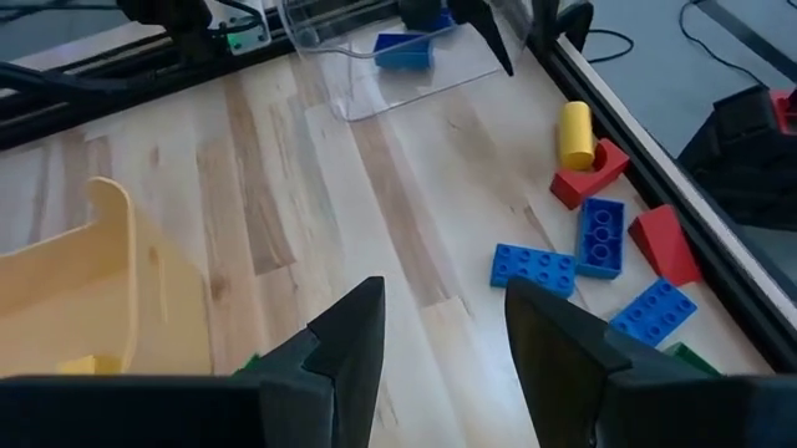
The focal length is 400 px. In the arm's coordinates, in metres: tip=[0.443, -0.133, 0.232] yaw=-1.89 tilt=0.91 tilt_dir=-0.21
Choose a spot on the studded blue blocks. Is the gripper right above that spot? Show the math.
Studded blue blocks: pixel (602, 237)
Where the gripper would land: (458, 405)
Gap right in the picture: about 0.127 m
Gap up in the picture: about 0.125 m
Picture right, in the arm's axes = (cos(yaw), sin(yaw)) = (cos(-1.89), sin(-1.89)) = (-0.314, -0.949)
Picture up, in the arm's axes = (-sin(yaw), cos(yaw)) = (0.949, -0.314)
Move = gap right * picture right + gap up * picture up = 0.127 * (-0.314, -0.949) + 0.125 * (0.949, -0.314) = (0.079, -0.160) m
Target = tip + move = (0.443, -0.133) + (0.079, -0.160) = (0.522, -0.293) m
Distance to move = sqrt(0.079^2 + (-0.160)^2) = 0.178 m
Lined up (within 0.02 m)? 0.178 >= 0.02, so no
